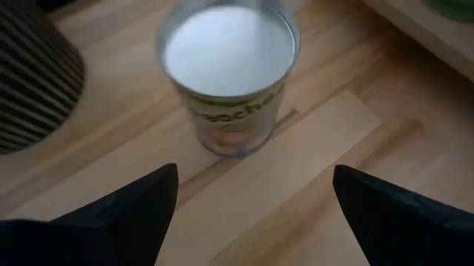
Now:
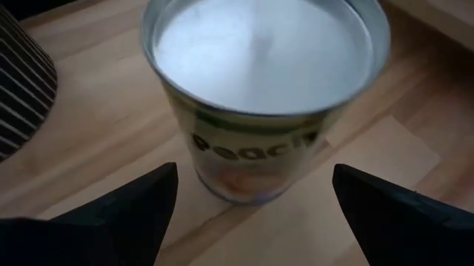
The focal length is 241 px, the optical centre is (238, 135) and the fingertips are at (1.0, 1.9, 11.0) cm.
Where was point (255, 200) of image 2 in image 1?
[237, 153]
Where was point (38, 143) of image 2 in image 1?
[76, 119]
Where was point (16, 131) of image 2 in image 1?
[54, 114]
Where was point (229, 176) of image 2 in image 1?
[216, 135]
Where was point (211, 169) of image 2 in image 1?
[203, 130]
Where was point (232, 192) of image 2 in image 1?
[221, 147]
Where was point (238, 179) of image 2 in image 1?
[222, 136]
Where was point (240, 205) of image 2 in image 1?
[227, 157]
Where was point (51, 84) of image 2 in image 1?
[81, 71]
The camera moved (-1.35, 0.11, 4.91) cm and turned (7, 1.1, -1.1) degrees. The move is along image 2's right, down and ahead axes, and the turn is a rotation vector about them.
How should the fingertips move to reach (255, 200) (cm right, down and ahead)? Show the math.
In image 1: (237, 153)
Lens distortion: small
With the camera's turn undone = (237, 153) rotated by (-7, -1.1, 1.1) degrees = (232, 183)
Disparity in x = 232 - 255 = -23 px
Pixels from centre = 232 - 238 = -6 px
Depth = (focal length · move right - pixels from centre · move ahead) / disparity = (241 · (-1.35) - (-6) · 4.91) / (-23) = (-325.35 - (-29.46)) / (-23) = -295.89 / (-23) = 12.9 cm
Right of the camera = (x - centre x) · depth / focal length = (255 - 238) · 12.9 / 241 = 0.9 cm
Down from the camera = (y - centre y) · depth / focal length = (200 - 135) · 12.9 / 241 = 3.5 cm
Offset = (right, down, depth) - fingertips = (0.9, 3.5, 12.9) - (1.0, 1.9, 11.0) = (-0.1, 1.6, 1.9) cm
Would the fingertips close on that exact spot? no
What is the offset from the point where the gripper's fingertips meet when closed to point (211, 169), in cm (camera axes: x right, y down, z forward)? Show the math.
In image 1: (203, 130)
Lens distortion: small
With the camera's turn undone = (203, 130) rotated by (-7, -1.1, 1.1) degrees = (198, 159)
Disparity in x = 198 - 211 = -13 px
Pixels from centre = 198 - 238 = -40 px
Depth = (focal length · move right - pixels from centre · move ahead) / disparity = (241 · (-1.35) - (-40) · 4.91) / (-13) = (-325.35 - (-196.4)) / (-13) = -128.95 / (-13) = 9.9 cm
Right of the camera = (x - centre x) · depth / focal length = (211 - 238) · 9.9 / 241 = -1.1 cm
Down from the camera = (y - centre y) · depth / focal length = (169 - 135) · 9.9 / 241 = 1.4 cm
Offset = (right, down, depth) - fingertips = (-1.1, 1.4, 9.9) - (1.0, 1.9, 11.0) = (-2.1, -0.5, -1.1) cm
Would the fingertips close on that exact spot? maybe
